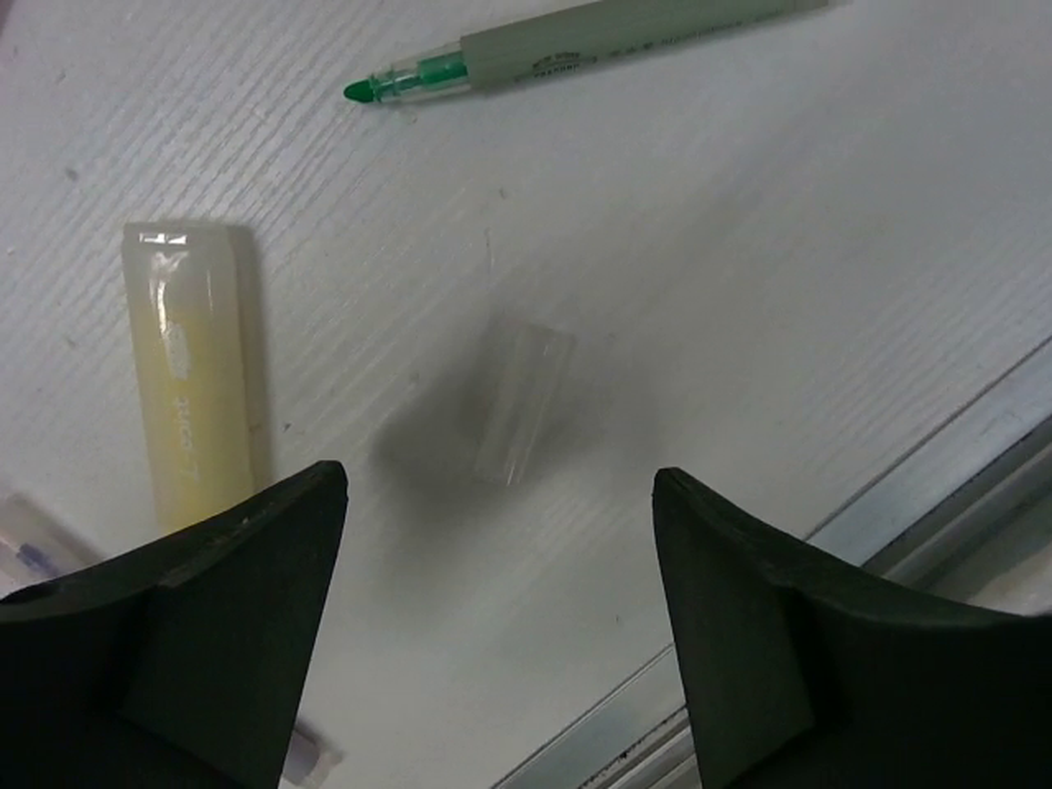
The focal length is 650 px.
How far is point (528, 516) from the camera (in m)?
0.17
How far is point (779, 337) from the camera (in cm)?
15.6
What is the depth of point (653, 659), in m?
0.19
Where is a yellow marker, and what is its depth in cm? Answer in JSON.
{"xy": [181, 272], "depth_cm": 13.9}
